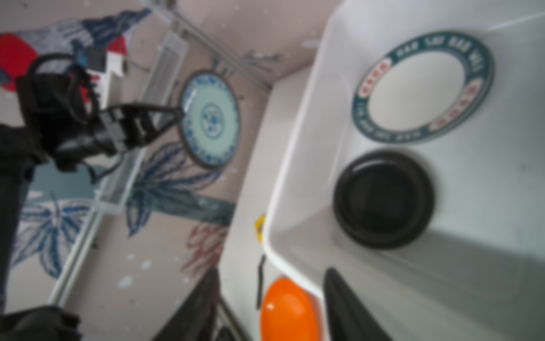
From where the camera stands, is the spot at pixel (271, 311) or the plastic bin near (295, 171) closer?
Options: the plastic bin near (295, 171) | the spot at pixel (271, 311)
the plastic bin near (295, 171)
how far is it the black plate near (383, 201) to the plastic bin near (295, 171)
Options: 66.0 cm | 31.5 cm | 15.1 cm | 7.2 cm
15.1 cm
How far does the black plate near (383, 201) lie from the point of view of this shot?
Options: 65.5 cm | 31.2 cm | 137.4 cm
31.2 cm
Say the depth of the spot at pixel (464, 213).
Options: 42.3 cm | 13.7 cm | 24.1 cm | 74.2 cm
24.1 cm
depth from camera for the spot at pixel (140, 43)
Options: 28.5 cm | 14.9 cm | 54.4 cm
54.4 cm
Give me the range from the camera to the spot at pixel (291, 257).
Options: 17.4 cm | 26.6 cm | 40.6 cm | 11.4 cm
26.6 cm
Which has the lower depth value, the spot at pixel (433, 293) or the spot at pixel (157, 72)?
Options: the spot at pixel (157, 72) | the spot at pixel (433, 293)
the spot at pixel (433, 293)
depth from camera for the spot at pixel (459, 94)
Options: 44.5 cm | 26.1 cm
26.1 cm
